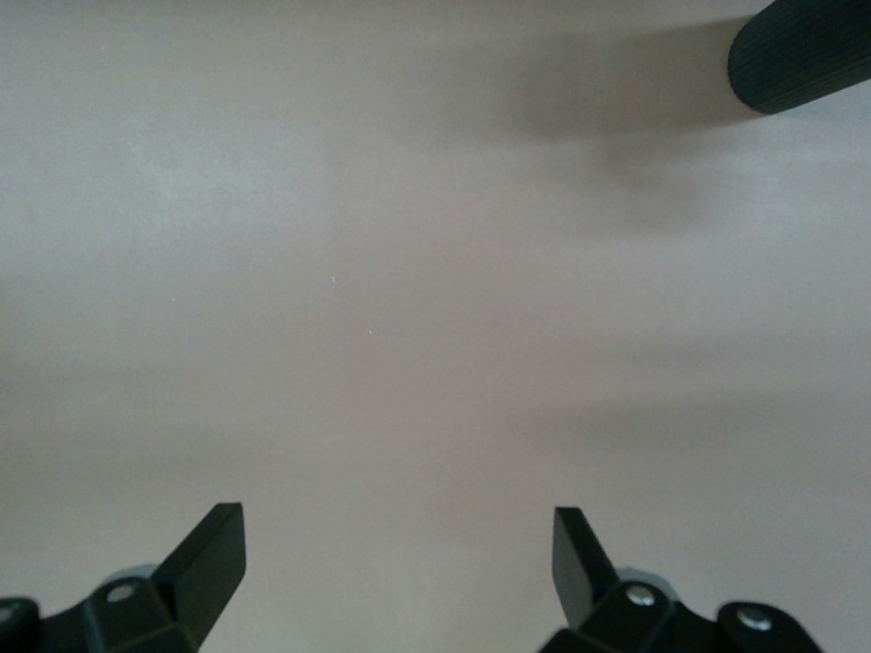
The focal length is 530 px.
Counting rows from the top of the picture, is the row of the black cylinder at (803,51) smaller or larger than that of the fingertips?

smaller

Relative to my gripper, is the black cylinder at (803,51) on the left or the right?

right

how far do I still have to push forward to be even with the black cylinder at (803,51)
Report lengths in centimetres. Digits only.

25.1

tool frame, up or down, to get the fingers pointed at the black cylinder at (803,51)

up

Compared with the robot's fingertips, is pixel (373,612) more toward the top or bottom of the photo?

bottom

